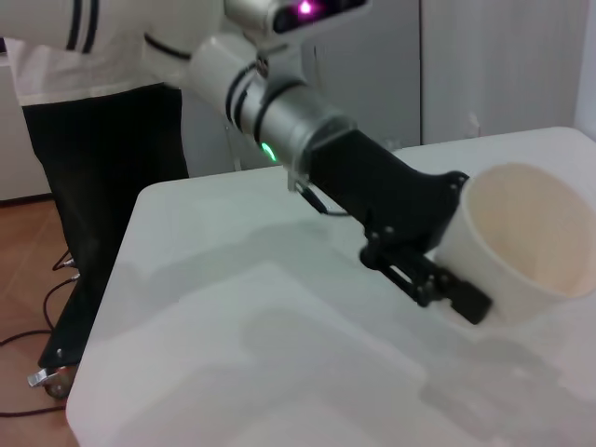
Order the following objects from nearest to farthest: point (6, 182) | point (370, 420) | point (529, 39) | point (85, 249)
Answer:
point (370, 420) < point (529, 39) < point (85, 249) < point (6, 182)

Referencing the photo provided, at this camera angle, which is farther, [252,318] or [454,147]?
[454,147]

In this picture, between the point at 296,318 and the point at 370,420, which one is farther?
the point at 296,318

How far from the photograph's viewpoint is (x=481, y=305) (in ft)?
1.033

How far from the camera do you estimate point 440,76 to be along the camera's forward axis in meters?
1.401

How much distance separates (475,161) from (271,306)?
35.9 cm

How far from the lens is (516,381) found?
1.384 ft

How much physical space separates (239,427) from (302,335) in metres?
0.100

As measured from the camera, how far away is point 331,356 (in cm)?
45.8

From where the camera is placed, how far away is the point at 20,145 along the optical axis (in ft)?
7.670

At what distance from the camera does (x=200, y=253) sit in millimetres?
600

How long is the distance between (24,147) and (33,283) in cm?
68.4

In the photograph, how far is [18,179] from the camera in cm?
242.0

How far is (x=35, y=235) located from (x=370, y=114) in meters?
1.439

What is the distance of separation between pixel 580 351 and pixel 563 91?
0.507 metres

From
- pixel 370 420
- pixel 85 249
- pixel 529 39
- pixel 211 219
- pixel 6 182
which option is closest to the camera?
pixel 370 420

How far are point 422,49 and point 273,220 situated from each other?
1044mm

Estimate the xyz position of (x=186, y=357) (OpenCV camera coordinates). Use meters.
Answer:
(-0.098, 0.110, 0.471)

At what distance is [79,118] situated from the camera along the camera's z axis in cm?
112.8

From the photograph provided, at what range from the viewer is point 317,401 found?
42.0 cm

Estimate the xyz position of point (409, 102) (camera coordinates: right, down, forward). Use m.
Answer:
(0.296, -0.344, 1.595)

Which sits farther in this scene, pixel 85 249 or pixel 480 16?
pixel 85 249

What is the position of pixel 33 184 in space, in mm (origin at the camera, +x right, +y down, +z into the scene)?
(-1160, -172, 2443)
